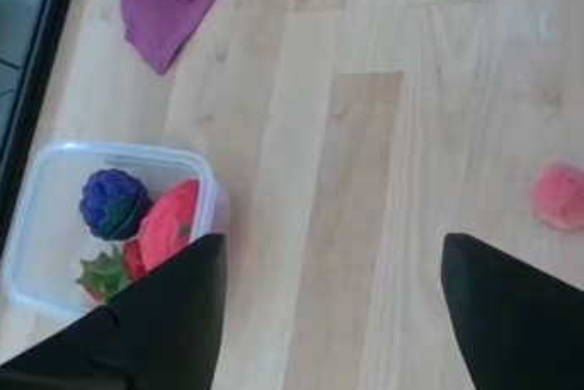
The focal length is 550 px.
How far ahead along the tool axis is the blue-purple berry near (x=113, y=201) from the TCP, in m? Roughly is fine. about 0.25 meters
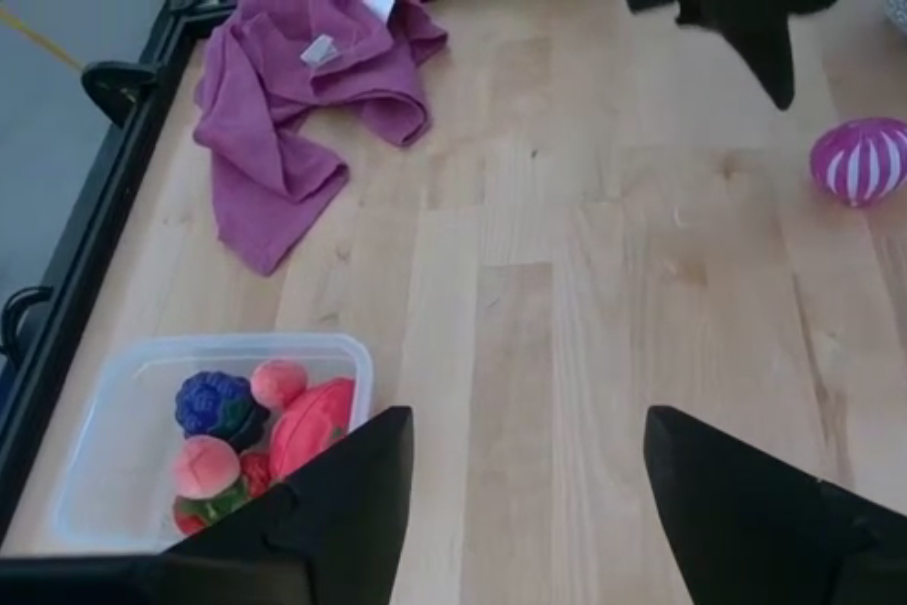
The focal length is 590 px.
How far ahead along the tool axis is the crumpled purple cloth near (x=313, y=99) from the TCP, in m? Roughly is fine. about 0.41 meters
